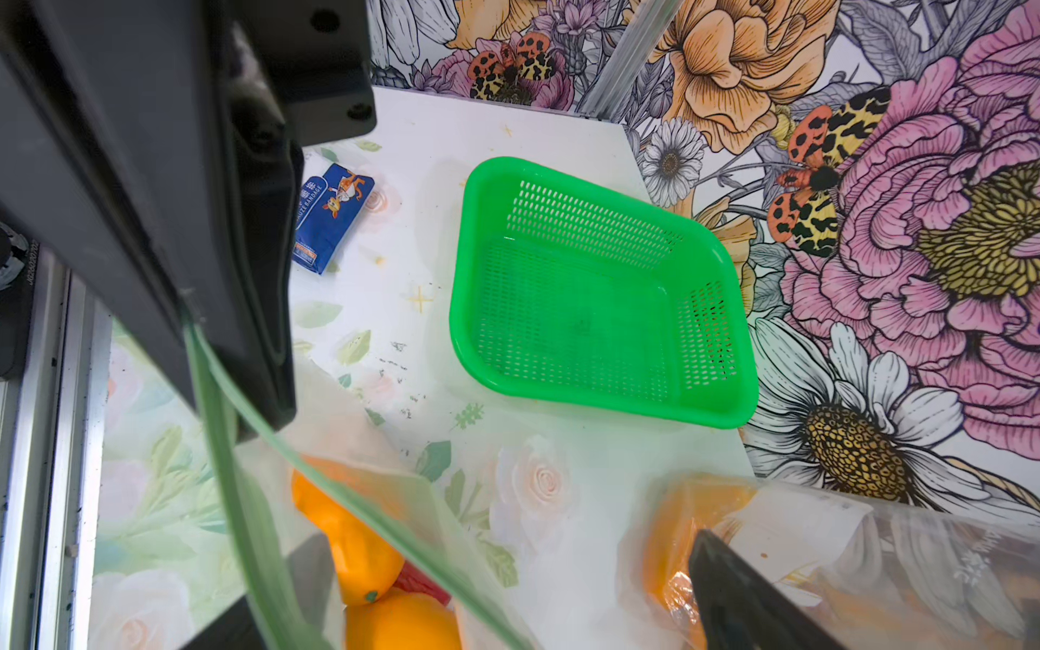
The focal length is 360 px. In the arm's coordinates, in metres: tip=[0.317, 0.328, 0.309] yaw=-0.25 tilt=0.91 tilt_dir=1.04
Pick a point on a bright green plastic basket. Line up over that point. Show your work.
Bright green plastic basket: at (597, 305)
Where the gripper would land: (409, 516)
Gap right in the picture ≈ 0.225 m
Gap up in the picture ≈ 0.247 m
Picture right, in the arm's axes = (cos(yaw), sin(yaw)) = (cos(-0.25), sin(-0.25)) = (0.969, -0.247)
Picture up, in the arm's axes = (-sin(yaw), cos(yaw)) = (0.247, 0.969)
Move = gap right × picture right + gap up × picture up = 0.225 × (0.969, -0.247) + 0.247 × (0.247, 0.969) = (0.279, 0.184) m
New position = tip + move = (0.317, 0.328) + (0.279, 0.184) = (0.596, 0.512) m
Length of the move = √(0.279² + 0.184²) = 0.334 m
Lined up before the move (within 0.02 m)? 0.334 ≥ 0.02, so no
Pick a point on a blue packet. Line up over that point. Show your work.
Blue packet: at (333, 195)
Where the gripper would land: (409, 516)
Gap right in the picture ≈ -0.116 m
Gap up in the picture ≈ 0.297 m
Picture right, in the arm's axes = (cos(yaw), sin(yaw)) = (cos(-0.25), sin(-0.25)) = (0.969, -0.247)
Picture up, in the arm's axes = (-sin(yaw), cos(yaw)) = (0.247, 0.969)
Move = gap right × picture right + gap up × picture up = -0.116 × (0.969, -0.247) + 0.297 × (0.247, 0.969) = (-0.039, 0.316) m
New position = tip + move = (0.317, 0.328) + (-0.039, 0.316) = (0.278, 0.644) m
Length of the move = √((-0.039)² + 0.316²) = 0.318 m
Lined up before the move (within 0.02 m)? 0.318 ≥ 0.02, so no
